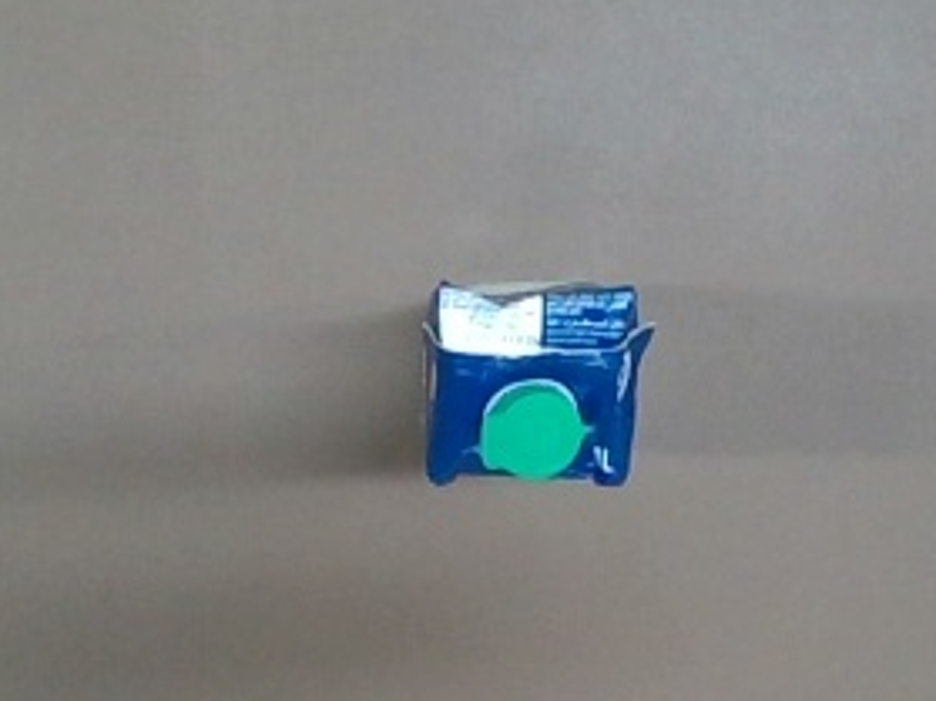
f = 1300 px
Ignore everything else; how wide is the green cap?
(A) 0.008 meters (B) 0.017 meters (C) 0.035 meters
C
